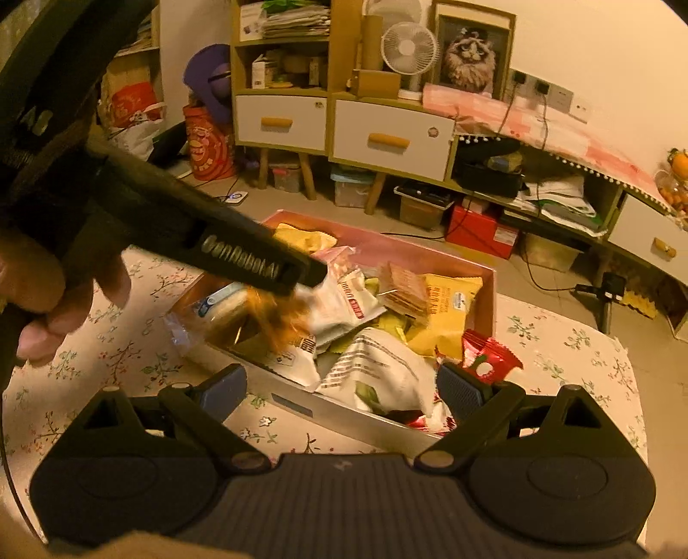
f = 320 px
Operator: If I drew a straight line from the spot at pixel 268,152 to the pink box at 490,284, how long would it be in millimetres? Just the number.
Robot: 1034
